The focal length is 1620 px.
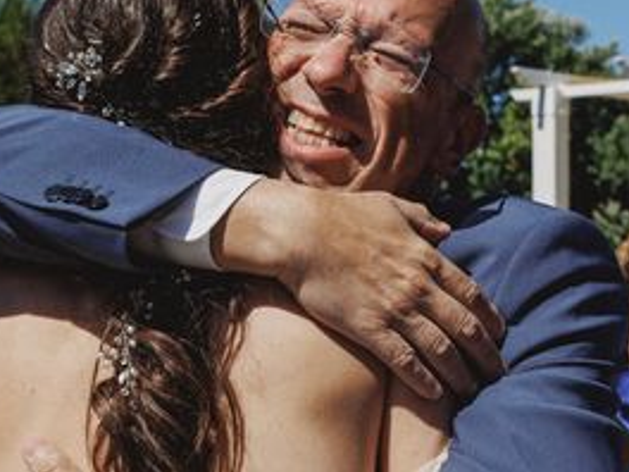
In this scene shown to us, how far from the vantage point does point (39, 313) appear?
71.4 inches

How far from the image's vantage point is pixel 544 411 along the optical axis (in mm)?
1716

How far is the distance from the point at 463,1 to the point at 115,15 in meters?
0.49

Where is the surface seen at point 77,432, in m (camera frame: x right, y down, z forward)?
(-0.26, 0.21, 1.78)

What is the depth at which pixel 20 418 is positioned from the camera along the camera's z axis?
5.93ft

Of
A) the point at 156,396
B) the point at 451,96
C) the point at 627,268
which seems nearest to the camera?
the point at 156,396

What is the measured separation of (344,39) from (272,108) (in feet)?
0.41

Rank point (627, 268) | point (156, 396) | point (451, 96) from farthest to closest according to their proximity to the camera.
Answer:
point (627, 268)
point (451, 96)
point (156, 396)

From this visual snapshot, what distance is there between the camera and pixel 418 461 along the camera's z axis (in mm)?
1772

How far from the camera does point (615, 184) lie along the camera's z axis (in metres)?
29.0

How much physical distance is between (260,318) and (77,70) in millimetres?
370

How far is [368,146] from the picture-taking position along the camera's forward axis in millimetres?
2022

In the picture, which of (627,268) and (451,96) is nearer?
(451,96)

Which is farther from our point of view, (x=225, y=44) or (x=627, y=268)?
(x=627, y=268)

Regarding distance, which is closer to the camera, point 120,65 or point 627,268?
point 120,65

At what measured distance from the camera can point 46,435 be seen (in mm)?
1790

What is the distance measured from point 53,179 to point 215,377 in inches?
11.0

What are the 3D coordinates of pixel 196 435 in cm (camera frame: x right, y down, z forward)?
(-12, 21, 171)

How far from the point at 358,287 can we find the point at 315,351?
9cm

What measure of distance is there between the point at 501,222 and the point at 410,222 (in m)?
0.13

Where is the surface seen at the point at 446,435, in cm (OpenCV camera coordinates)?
(15, 22, 179)

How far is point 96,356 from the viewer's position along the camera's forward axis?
1769 millimetres

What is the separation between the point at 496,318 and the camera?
1.79 meters
